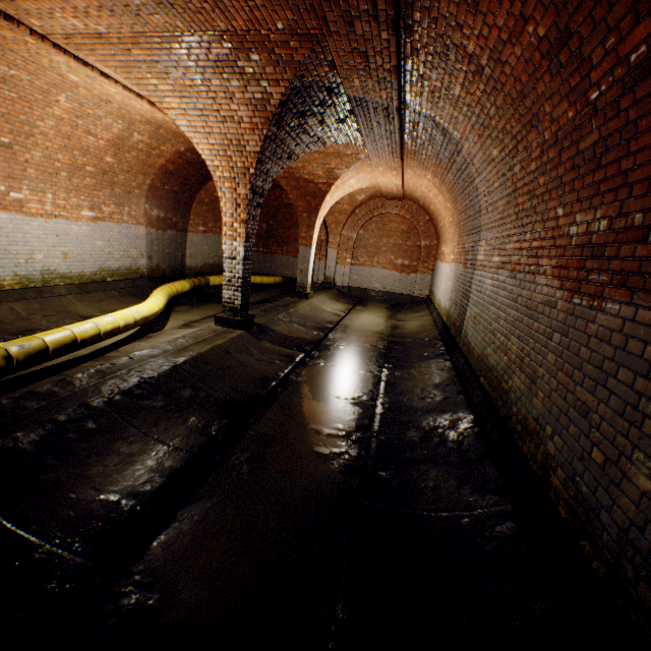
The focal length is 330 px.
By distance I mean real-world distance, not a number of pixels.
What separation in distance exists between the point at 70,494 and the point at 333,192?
10053 mm

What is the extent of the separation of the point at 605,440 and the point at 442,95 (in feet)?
15.4

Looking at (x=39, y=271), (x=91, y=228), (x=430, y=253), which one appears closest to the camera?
(x=39, y=271)

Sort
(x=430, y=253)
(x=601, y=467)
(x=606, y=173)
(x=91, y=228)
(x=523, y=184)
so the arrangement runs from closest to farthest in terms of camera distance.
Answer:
(x=601, y=467) → (x=606, y=173) → (x=523, y=184) → (x=91, y=228) → (x=430, y=253)

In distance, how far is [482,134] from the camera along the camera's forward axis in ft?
14.9

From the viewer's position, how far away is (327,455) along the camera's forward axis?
12.8 feet

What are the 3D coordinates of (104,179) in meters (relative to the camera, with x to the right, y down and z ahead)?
(-5.84, -3.85, 8.59)

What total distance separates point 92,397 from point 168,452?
1.13 metres

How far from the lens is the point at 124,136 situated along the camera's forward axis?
8102 millimetres

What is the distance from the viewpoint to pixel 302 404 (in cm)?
505

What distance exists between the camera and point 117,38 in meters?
4.46

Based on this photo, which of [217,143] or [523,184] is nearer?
[523,184]

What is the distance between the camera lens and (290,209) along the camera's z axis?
16.7m

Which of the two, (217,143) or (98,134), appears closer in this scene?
(217,143)

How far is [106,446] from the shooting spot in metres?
3.22

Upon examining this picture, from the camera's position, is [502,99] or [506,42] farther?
[502,99]

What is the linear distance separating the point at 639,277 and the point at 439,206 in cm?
956

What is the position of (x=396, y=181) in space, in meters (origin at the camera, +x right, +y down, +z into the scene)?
(2.35, -4.78, 10.82)

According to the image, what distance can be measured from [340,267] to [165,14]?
12.4 meters

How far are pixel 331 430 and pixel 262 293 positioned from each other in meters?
11.1

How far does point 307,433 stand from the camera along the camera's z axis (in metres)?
4.28

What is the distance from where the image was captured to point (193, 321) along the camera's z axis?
843 cm

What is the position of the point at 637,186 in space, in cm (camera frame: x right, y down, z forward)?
(194, -86, 202)
